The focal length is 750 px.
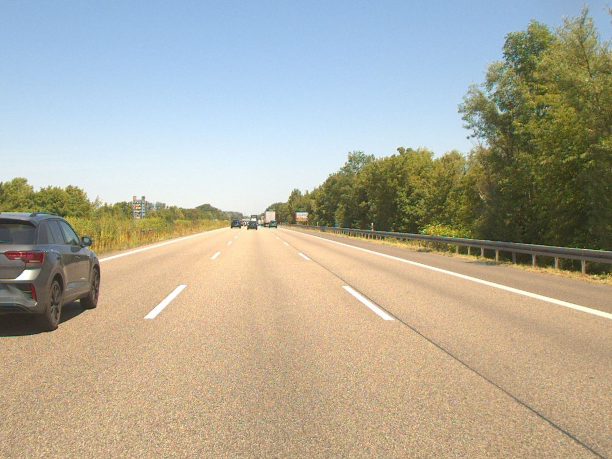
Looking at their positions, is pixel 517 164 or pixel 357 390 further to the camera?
pixel 517 164

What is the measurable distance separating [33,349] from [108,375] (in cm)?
193

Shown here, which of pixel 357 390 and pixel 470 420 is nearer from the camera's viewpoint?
pixel 470 420

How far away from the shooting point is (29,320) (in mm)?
9116

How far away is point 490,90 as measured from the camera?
124ft

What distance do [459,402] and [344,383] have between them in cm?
118

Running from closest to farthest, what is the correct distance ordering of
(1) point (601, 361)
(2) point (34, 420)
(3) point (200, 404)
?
(2) point (34, 420) < (3) point (200, 404) < (1) point (601, 361)

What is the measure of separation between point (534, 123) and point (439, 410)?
1198 inches

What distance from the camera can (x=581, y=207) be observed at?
3292cm

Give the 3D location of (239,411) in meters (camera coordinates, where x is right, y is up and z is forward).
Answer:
(-0.55, -1.41, 6.14)

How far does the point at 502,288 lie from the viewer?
59.5ft

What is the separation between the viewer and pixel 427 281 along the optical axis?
19.9 meters

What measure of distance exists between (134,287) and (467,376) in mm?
10937

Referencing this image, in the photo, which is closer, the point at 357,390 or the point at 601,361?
the point at 357,390

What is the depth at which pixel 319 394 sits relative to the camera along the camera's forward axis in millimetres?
6811

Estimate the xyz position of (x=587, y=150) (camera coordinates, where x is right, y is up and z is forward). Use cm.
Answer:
(1176, 316, 3202)

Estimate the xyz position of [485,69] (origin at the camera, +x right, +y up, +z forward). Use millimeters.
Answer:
(8525, 7246, 36069)

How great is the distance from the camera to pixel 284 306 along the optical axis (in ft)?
44.8

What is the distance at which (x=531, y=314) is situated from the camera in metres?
13.0

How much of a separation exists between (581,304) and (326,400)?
30.8 feet

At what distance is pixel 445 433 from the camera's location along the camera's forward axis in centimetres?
559

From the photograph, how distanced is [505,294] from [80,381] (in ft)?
37.2

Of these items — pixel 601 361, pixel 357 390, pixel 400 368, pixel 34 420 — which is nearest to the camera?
pixel 34 420
